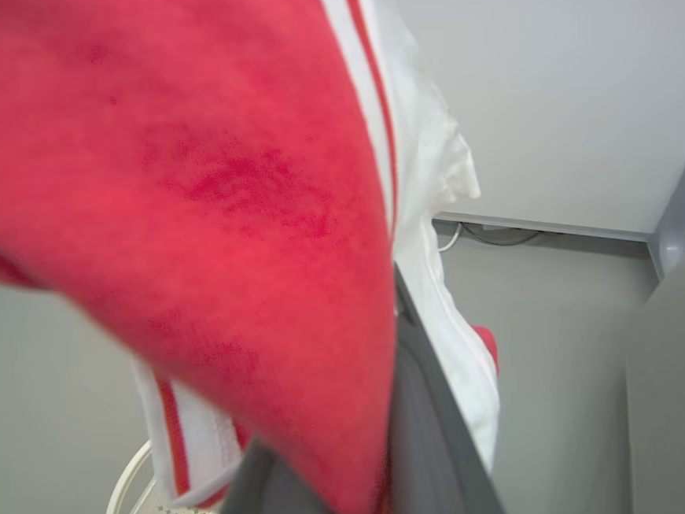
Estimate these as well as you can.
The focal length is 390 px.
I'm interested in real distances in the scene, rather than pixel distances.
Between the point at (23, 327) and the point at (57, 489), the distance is 0.379 meters.
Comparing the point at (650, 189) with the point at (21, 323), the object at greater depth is the point at (21, 323).
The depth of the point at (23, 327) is 0.786 meters.
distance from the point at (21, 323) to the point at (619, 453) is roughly 1.059 meters
